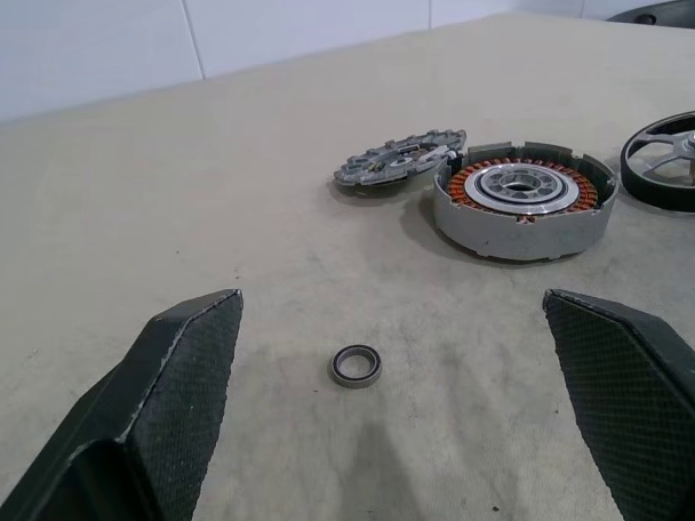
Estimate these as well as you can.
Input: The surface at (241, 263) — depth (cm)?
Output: Approx. 25.3cm.
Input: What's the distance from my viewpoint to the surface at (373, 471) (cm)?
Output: Approx. 14.7cm.
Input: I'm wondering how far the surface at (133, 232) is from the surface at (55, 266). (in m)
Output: Approx. 0.048m.
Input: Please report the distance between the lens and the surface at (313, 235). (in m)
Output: Approx. 0.270m.
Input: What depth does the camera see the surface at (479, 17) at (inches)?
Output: Approx. 32.8in.
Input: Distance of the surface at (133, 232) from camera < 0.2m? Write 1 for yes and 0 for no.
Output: 0
